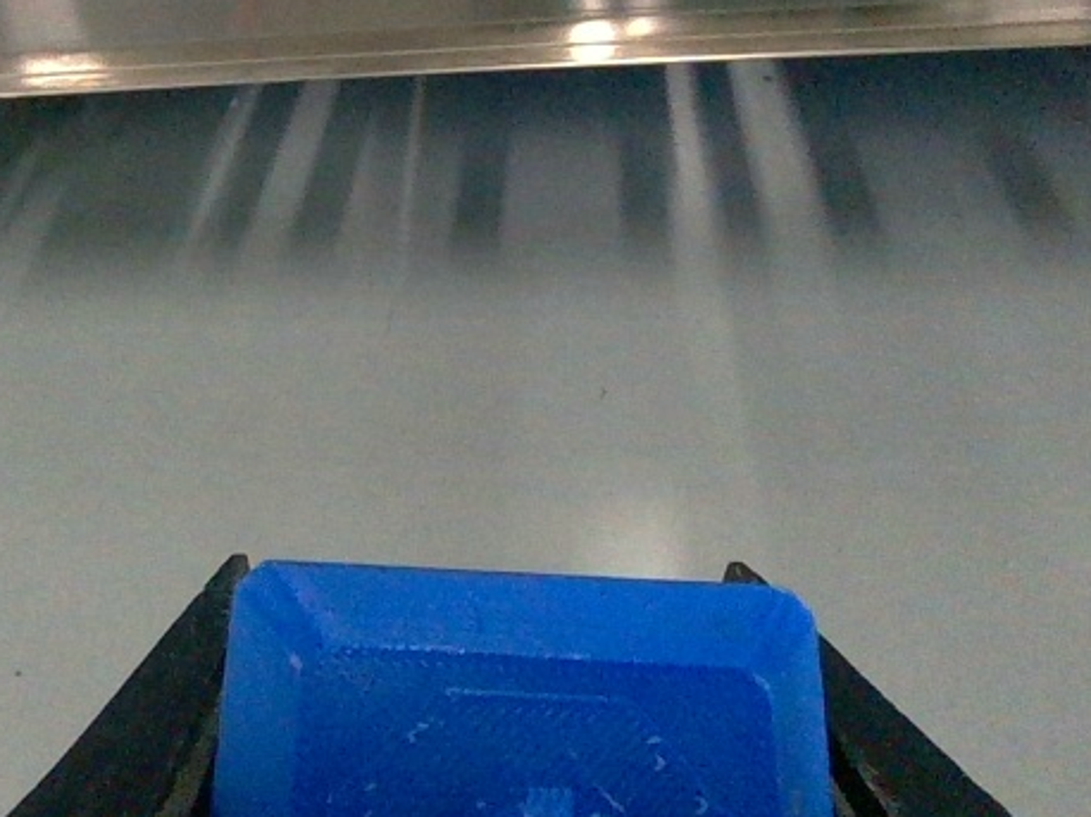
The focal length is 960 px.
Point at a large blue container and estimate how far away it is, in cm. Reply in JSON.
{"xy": [446, 734], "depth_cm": 6.3}
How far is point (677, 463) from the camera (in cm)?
75.7
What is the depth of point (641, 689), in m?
0.06
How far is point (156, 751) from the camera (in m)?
0.07
